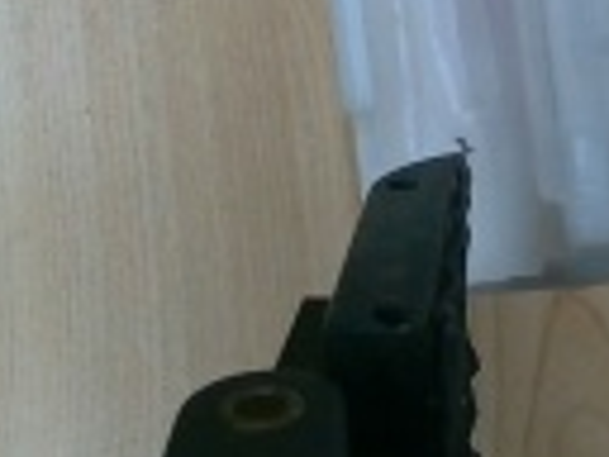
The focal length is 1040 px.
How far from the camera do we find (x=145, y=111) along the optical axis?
0.632 ft

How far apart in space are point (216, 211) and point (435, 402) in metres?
0.117

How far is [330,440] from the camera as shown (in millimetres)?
69

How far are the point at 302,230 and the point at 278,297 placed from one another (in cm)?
1.2

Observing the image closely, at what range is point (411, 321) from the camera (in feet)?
0.244

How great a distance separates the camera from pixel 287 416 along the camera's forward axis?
7.3cm

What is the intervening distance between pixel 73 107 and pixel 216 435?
135 mm

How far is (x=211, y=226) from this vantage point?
7.42 inches

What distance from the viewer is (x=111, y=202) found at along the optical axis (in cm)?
19.4

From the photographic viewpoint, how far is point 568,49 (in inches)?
2.58

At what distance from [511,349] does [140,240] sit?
68 mm

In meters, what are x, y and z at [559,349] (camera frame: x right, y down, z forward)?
(0.043, 0.021, 0.171)

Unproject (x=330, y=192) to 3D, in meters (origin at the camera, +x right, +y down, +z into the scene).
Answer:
(0.005, -0.006, 0.183)

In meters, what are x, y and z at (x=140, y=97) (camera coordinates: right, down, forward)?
(-0.028, -0.024, 0.193)

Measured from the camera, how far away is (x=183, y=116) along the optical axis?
191 millimetres

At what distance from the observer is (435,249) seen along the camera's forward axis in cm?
8.3
